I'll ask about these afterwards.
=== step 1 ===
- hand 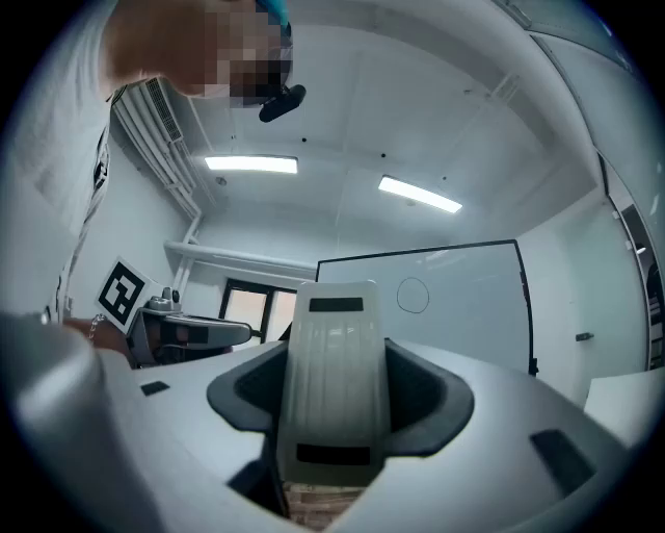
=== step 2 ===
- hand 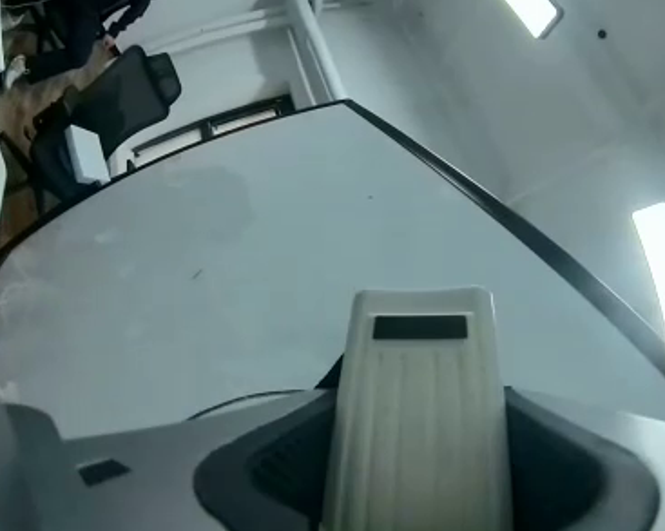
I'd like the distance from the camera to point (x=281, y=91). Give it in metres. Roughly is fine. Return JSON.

{"answer_m": 2.5}

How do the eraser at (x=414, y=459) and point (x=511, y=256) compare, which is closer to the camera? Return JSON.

{"answer": "eraser at (x=414, y=459)"}

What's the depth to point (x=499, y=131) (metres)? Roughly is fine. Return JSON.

{"answer_m": 1.7}

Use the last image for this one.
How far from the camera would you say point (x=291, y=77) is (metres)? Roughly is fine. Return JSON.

{"answer_m": 2.4}

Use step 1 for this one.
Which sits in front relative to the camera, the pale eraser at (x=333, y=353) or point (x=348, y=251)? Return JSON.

{"answer": "pale eraser at (x=333, y=353)"}

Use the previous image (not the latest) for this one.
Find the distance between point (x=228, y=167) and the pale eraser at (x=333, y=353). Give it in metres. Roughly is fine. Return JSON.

{"answer_m": 2.2}

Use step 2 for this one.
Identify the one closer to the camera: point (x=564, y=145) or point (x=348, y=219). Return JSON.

{"answer": "point (x=348, y=219)"}

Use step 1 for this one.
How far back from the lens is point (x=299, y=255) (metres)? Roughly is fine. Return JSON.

{"answer_m": 2.6}

